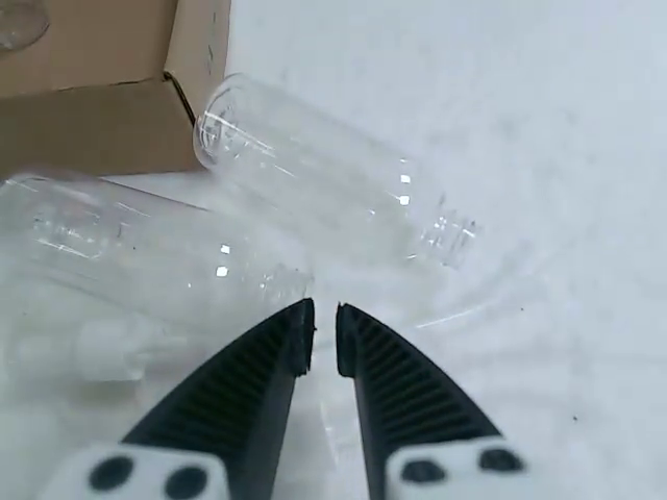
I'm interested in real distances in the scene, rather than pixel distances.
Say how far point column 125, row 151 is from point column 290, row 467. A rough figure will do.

Roughly 14cm in a straight line.

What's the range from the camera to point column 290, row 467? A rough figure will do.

The camera is 16cm from point column 290, row 467.

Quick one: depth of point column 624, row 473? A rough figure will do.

Around 15cm.

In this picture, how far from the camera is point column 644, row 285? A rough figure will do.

18cm from the camera.

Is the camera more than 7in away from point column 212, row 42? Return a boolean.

true

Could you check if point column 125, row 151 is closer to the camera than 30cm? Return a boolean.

true

